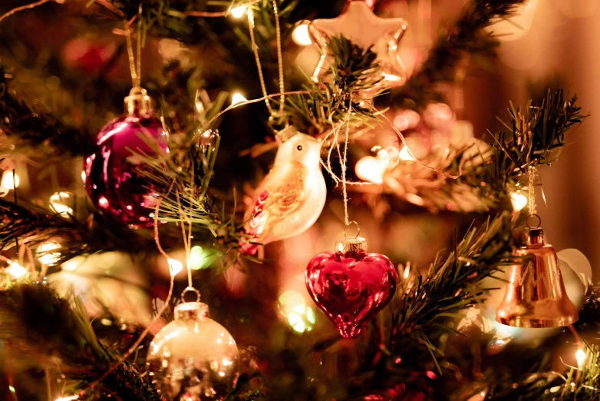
Query: Please, the length of the glass ball ornament near 123,163?
Result: Probably 2.6 in.
Query: The silver ball ornament near 192,357 width?
Result: I'd put it at 1.9 in.
Query: Could a parallel gripper set to 3 in close around the red heart ornament near 351,287?
Result: yes
Query: I'm curious how wide the white bird ornament near 286,193 is.
Result: I'd put it at 1.4 in.
